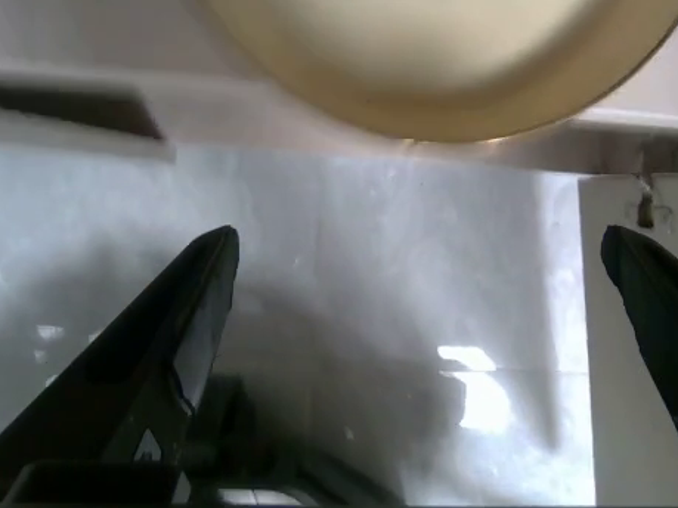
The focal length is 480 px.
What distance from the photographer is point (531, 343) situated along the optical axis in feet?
1.978

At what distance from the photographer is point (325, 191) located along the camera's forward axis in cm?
57.5

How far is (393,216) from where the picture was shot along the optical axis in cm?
57.8

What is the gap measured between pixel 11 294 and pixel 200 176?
0.875 ft

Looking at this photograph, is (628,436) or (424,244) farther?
(424,244)

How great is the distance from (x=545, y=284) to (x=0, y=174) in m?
0.655

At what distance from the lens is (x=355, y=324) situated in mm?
603

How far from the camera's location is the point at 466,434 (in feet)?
2.075

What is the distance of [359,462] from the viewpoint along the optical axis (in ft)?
2.117

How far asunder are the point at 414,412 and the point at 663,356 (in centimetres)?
56.3

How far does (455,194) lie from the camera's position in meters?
0.574

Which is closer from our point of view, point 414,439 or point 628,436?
point 628,436

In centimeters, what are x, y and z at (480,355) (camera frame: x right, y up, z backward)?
(18.3, -13.0, -60.7)

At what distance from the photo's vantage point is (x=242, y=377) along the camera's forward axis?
0.620 meters

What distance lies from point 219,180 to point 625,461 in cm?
51.5

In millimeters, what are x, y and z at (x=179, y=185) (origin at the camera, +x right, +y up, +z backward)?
(-182, 80, -577)

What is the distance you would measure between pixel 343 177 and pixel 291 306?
169mm

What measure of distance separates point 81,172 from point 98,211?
48 millimetres

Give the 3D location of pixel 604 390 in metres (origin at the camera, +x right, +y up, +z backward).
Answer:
(0.266, -0.137, -0.458)

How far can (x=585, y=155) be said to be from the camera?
349 millimetres

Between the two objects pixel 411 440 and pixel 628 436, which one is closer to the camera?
pixel 628 436
